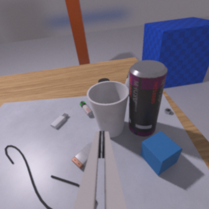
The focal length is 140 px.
The nut — how far ahead of the fingertips along the approach axis, in centimetres? Answer: 18.2 cm.
Euclidean distance, fingertips → the cup, in centimetres? Answer: 10.4 cm.
fingertips—the plug at pixel column 82, row 156 distance, in centimetres? Answer: 14.2 cm.
Estimate how far the block sits to the left or right of the gripper tips. Give it in centimetres. Answer: Right 8.1 cm.
how far forward along the tool axis is the can at pixel column 145, row 96 relative to the finger tips
Give it in centimetres. Answer: 9.4 cm.
